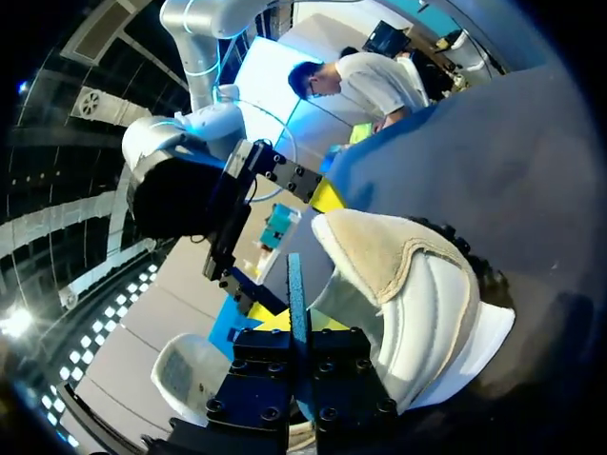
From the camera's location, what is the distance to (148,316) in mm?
1604

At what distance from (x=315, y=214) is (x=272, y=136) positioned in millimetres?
1406

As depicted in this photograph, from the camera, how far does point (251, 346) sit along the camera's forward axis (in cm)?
6.8

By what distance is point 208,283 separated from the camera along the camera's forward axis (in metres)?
2.39

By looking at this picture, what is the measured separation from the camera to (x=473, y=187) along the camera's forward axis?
135 millimetres

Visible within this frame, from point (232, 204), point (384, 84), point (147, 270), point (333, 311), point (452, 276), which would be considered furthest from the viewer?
point (147, 270)

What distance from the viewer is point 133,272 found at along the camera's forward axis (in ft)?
15.17

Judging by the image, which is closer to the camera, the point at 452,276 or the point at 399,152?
the point at 452,276

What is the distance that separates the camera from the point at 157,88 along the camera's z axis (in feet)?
9.21

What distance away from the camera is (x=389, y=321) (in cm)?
6.0

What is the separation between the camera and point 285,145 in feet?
6.36

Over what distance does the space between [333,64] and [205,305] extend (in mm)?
2693

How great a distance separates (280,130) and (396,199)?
5.751 feet

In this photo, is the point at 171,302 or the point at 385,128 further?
the point at 171,302

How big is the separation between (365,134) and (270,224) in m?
1.10

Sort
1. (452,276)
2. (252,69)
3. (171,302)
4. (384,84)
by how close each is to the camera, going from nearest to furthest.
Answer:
(452,276) < (384,84) < (252,69) < (171,302)

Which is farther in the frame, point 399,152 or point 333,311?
point 399,152

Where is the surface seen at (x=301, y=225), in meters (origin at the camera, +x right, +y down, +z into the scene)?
(-0.008, -0.010, 0.864)

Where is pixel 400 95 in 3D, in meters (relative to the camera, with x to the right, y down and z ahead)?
(0.403, -0.551, 0.634)

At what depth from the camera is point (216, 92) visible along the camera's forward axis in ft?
1.44

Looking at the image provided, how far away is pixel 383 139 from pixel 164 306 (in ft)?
8.72

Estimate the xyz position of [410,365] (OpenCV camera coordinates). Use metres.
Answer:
(0.039, 0.050, 0.053)

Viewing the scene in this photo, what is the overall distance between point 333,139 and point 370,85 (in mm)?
1363
